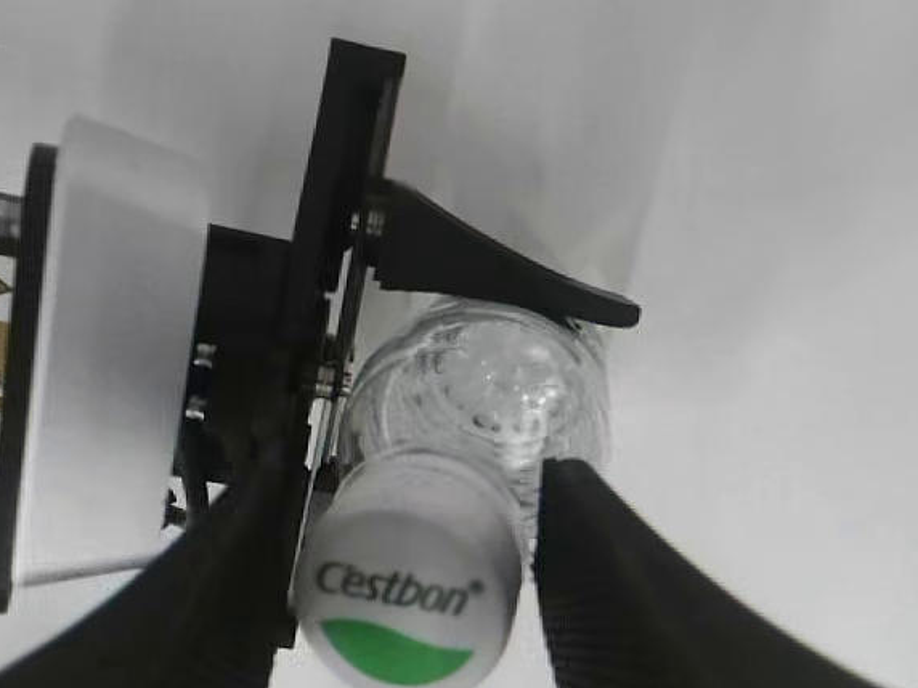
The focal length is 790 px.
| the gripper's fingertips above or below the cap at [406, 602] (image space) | above |
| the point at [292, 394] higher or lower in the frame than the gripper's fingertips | higher |
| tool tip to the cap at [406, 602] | 1.6 cm |
